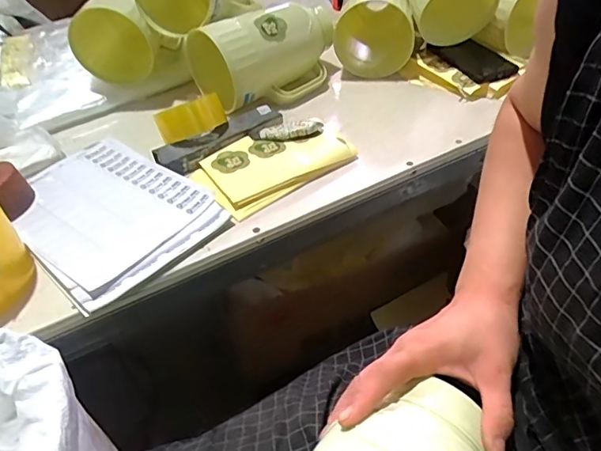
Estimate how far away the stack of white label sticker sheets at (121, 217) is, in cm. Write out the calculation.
Edge pixels: (60, 288), (204, 187)
Physical span ~ 23.6 cm
Span in pixels = sqrt((204 - 60)**2 + (288 - 187)**2) = 176 px
Focal length ~ 490 px
Distance = focal length * physical span / span in pixels = 490 * 23.6 / 176 = 65.7 cm
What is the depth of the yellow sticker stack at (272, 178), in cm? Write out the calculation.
Edge pixels: (217, 202), (341, 135)
Physical span ~ 20.1 cm
Span in pixels = sqrt((341 - 217)**2 + (202 - 135)**2) = 141 px
Distance = focal length * physical span / span in pixels = 490 * 20.1 / 141 = 69.9 cm
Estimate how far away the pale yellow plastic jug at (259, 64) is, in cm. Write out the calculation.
Edge pixels: (189, 69), (332, 31)
Physical span ~ 25.9 cm
Span in pixels = sqrt((332 - 189)**2 + (69 - 31)**2) = 148 px
Distance = focal length * physical span / span in pixels = 490 * 25.9 / 148 = 85.8 cm
